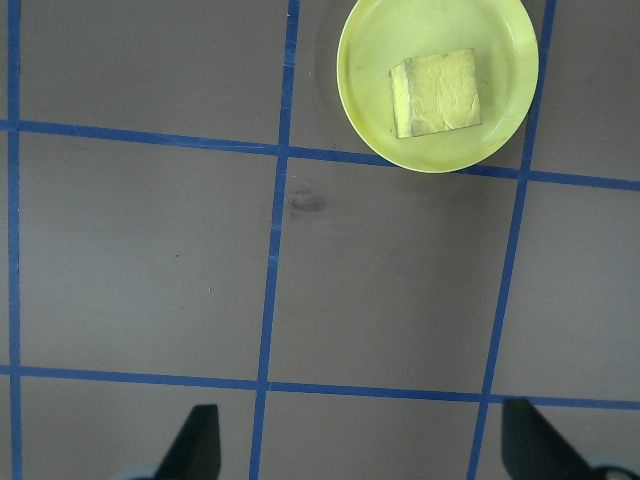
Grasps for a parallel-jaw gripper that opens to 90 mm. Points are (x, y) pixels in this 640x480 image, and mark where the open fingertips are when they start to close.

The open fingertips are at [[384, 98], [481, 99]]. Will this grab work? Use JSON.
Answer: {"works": true}

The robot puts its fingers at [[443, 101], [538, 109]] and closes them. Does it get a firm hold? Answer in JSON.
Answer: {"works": false, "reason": "finger_hits_object"}

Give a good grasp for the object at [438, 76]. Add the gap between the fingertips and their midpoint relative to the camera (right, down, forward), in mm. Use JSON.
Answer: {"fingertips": [[401, 53], [462, 137]], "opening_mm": 90, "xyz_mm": [94, -124, 402]}

